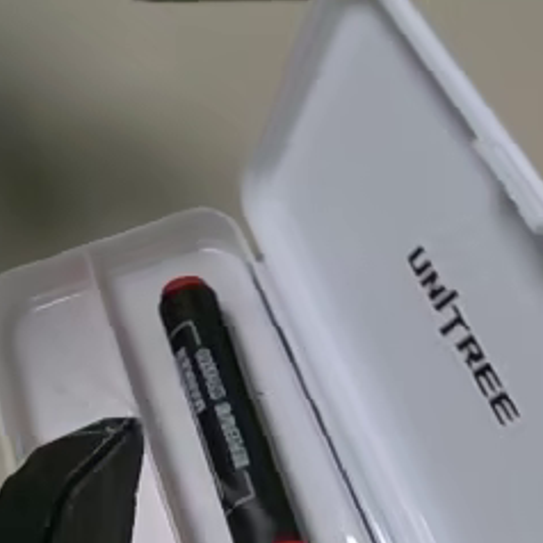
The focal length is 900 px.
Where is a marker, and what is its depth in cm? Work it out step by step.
Location: (265, 530)
Endpoints: (218, 488), (278, 466)
Size in the image = √((278 - 218)² + (488 - 466)²) = 64 px
Actual size ≈ 1.7 cm
Depth = focal length × actual size / size in the image = 900 × 1.7 / 64 = 23.9 cm
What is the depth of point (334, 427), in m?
0.246
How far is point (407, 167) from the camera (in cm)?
22.6
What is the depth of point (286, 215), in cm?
27.3
